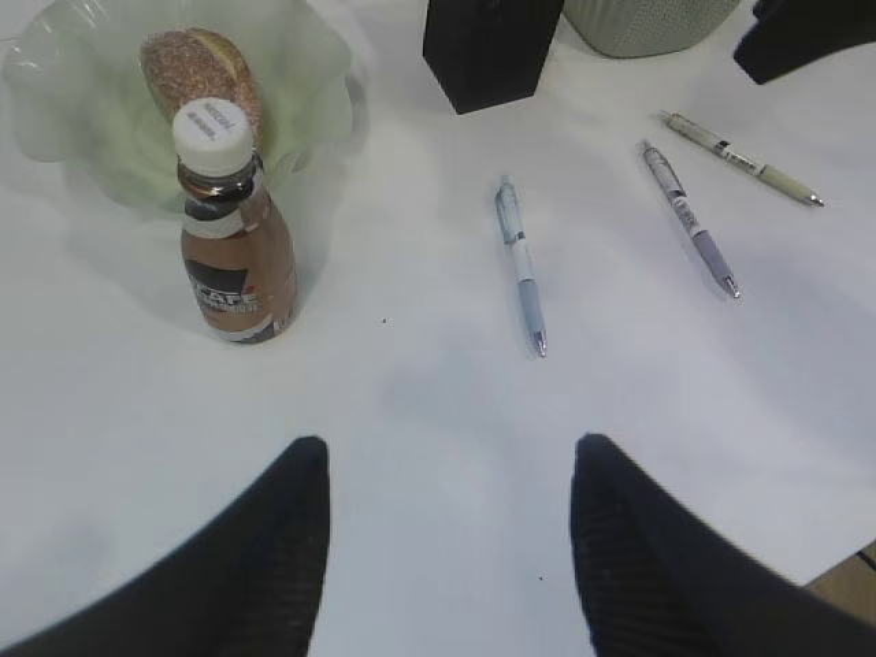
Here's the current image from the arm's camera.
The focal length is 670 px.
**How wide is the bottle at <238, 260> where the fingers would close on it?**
about 0.048 m

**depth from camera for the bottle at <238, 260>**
about 0.338 m

